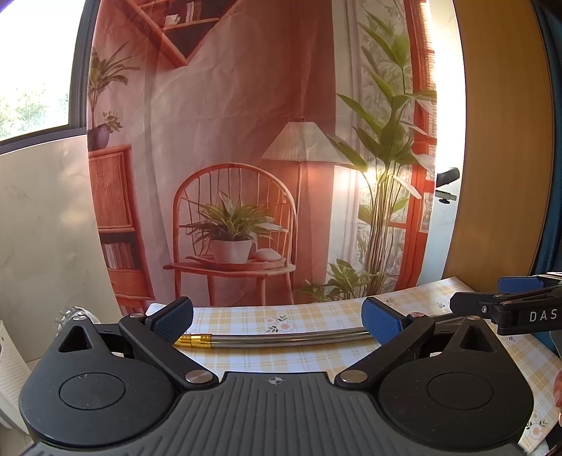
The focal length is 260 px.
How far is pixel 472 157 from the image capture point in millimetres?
597

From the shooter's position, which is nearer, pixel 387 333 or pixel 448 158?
pixel 387 333

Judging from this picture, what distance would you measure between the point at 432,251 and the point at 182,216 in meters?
1.030

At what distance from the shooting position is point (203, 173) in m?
0.779

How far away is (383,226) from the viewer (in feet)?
2.795

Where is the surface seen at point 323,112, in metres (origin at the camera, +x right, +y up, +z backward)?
(0.142, 0.375, -0.720)

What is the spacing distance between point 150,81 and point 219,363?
820 millimetres

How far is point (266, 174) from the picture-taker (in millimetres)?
787

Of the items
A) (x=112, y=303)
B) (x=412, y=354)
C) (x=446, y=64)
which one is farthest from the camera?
(x=112, y=303)

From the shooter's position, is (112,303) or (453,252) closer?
(453,252)

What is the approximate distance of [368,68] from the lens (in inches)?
26.26

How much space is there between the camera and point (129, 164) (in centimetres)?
75.0

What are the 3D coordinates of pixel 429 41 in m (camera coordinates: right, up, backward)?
(0.544, 0.693, -0.615)

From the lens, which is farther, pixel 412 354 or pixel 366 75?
pixel 366 75

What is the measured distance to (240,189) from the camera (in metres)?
0.801

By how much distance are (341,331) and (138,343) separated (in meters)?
0.476

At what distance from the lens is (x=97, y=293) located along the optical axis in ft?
3.409

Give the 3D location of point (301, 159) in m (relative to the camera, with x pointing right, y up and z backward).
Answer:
(0.077, 0.235, -0.772)

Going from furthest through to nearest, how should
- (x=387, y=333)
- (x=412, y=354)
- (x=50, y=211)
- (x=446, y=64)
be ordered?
(x=50, y=211) > (x=446, y=64) > (x=387, y=333) > (x=412, y=354)

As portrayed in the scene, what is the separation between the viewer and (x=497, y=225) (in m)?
0.581

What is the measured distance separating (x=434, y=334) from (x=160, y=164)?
2.775ft

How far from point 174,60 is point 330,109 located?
51.5cm

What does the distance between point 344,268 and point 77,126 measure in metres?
1.327
